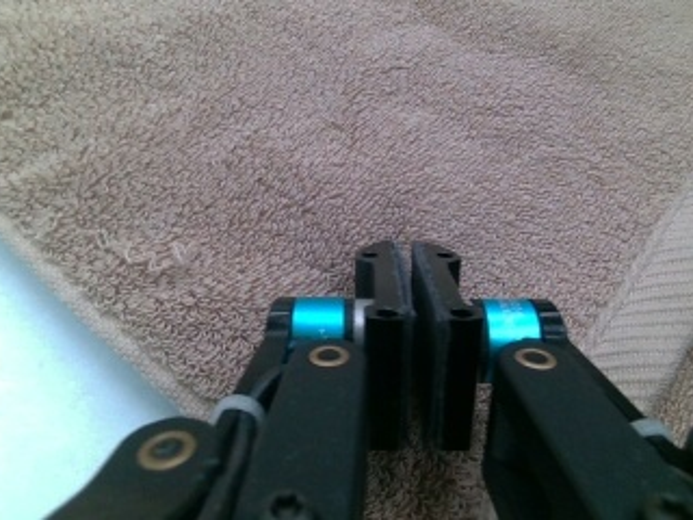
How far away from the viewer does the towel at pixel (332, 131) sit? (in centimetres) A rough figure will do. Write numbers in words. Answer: fifteen centimetres
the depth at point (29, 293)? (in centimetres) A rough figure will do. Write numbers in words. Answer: twelve centimetres
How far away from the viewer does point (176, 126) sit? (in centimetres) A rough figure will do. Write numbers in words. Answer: fourteen centimetres
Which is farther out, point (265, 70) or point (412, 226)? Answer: point (265, 70)
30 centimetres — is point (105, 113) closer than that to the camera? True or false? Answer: true
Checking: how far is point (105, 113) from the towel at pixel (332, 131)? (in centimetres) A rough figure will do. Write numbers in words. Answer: seven centimetres
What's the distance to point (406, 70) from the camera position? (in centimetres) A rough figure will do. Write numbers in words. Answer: seventeen centimetres
